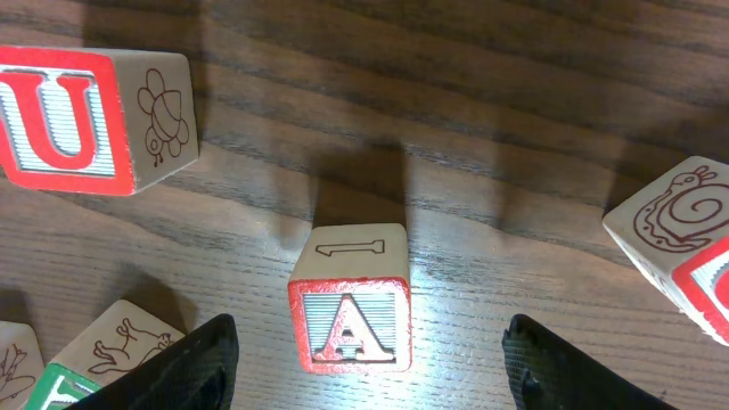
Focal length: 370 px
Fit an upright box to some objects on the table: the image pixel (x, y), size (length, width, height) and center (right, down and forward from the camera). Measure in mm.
- wooden alphabet block: [349, 286]; [29, 29, 31]; [-2, 24, 105] mm

